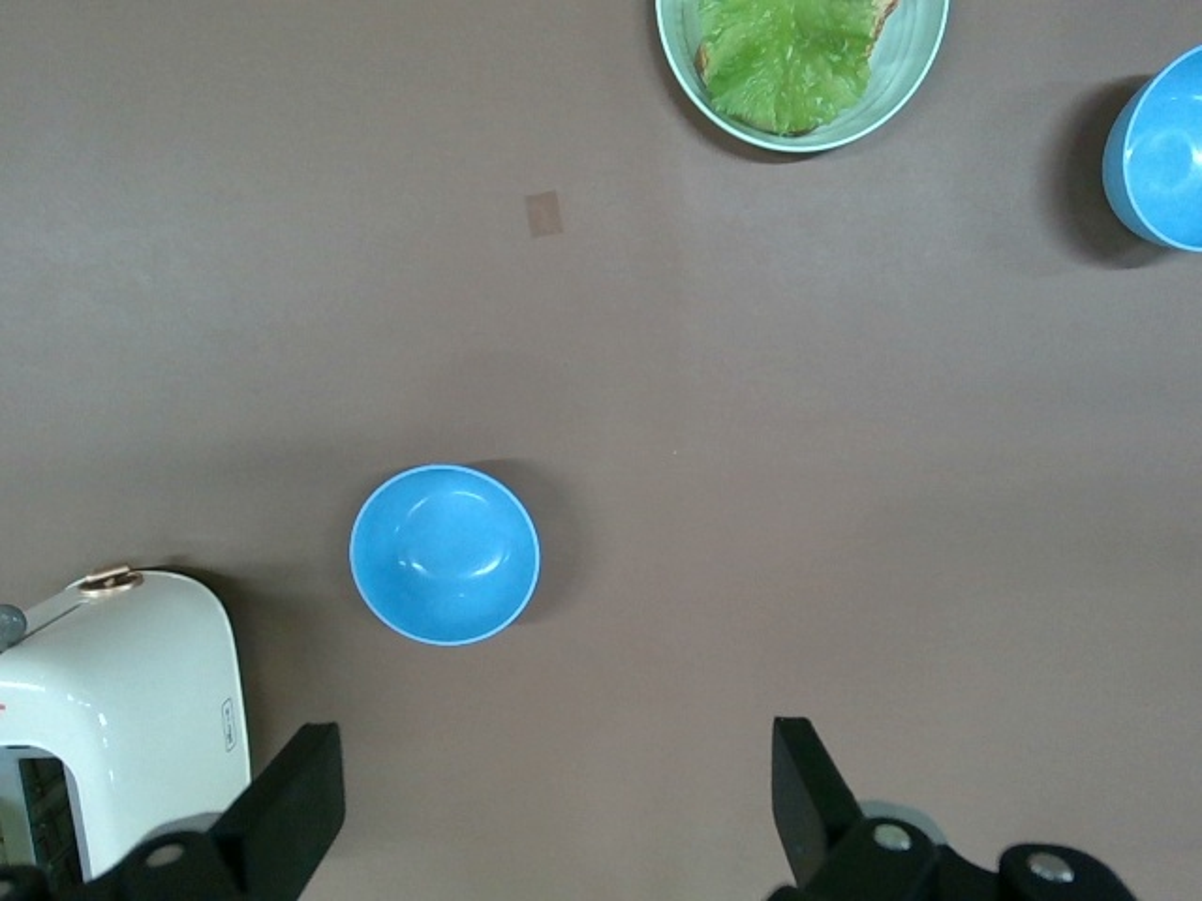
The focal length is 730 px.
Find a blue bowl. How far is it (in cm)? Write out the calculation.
Position in the image: (444, 543)
Opposite edges: (350, 555), (539, 555)
Size in pixels = 539 - 350 = 189 px
Physical size: about 13.5 cm
Depth = focal length * physical size / size in pixels = 730 * 13.5 / 189 = 52.1 cm
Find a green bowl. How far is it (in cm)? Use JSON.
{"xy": [904, 55], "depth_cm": 49.9}
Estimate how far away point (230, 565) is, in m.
0.573
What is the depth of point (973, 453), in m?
0.569
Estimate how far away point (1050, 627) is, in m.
0.600
